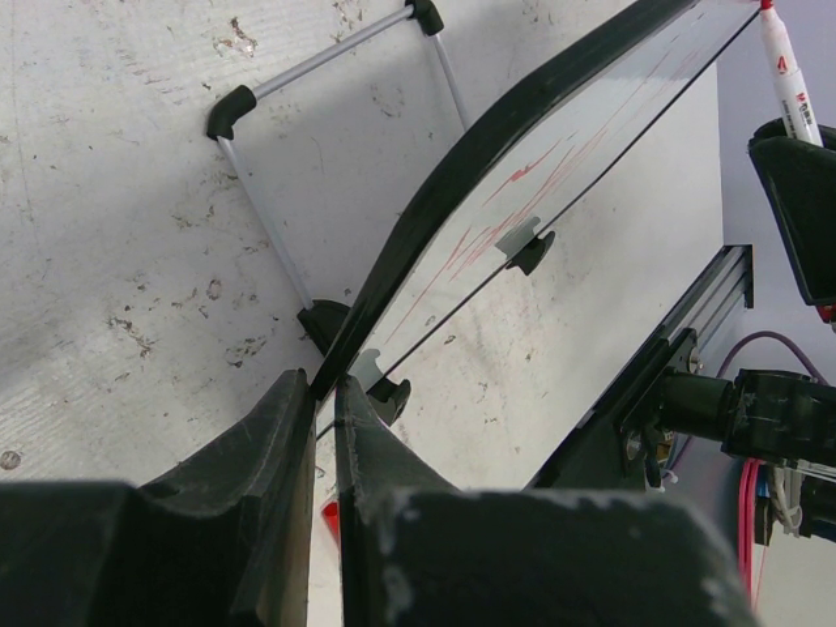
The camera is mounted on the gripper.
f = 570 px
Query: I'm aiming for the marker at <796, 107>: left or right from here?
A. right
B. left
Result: A
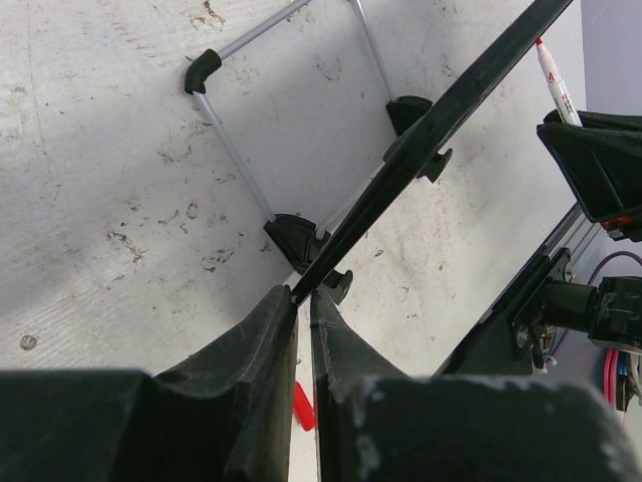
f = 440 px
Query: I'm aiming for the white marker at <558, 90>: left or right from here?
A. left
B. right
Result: B
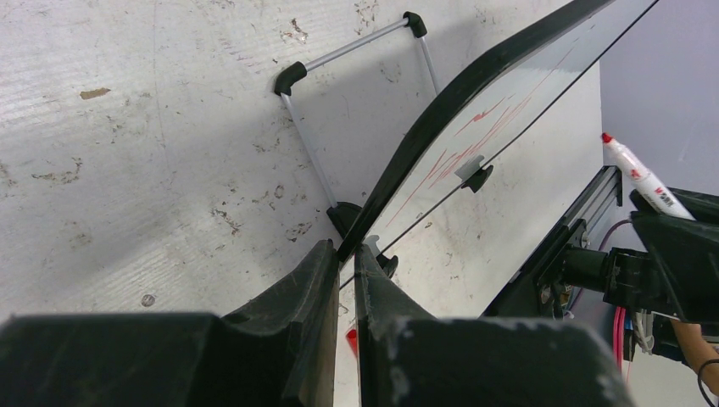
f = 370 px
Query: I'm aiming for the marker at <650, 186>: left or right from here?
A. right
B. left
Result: A
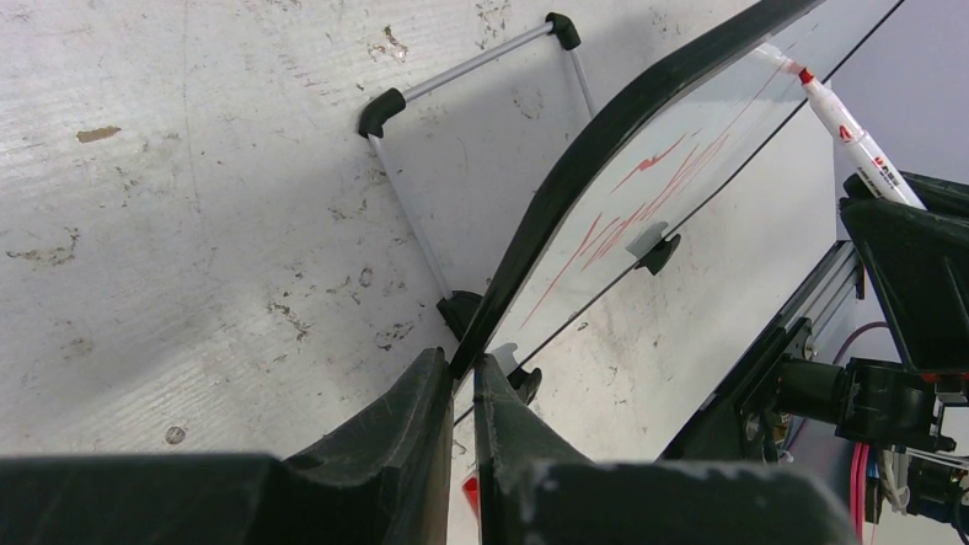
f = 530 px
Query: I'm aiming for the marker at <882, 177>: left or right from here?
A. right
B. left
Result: A
